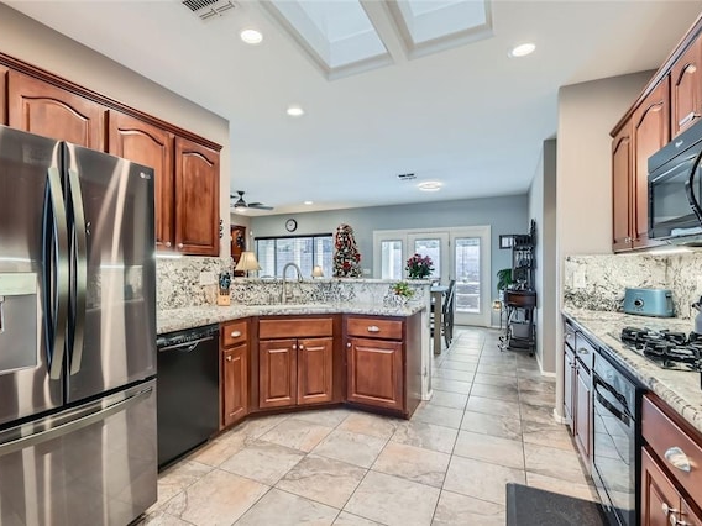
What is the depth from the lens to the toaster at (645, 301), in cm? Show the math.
Edge pixels: (622, 303), (674, 305)
True size across the line of sight ≈ 34.2 cm
Size in pixels = √((674 - 622)² + (305 - 303)²) = 52 px
Focal length ≈ 370 px
Distance = focal length × true size / size in pixels = 370 × 34.2 / 52 = 243.3 cm
